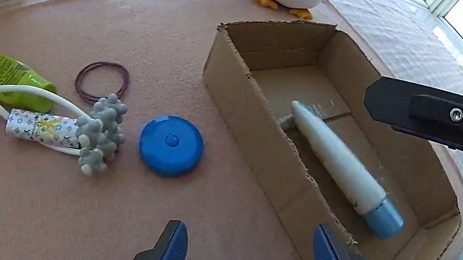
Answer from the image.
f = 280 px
Reading this image like a line of Arabic text, which would you reach first, the grey knobbly massager or the blue cap at 384,218?
1: the blue cap
2: the grey knobbly massager
1

If this camera image were flipped horizontally twice, which side of the blue round tape measure would the blue cap at 384,218 be on: left or right?
1: left
2: right
2

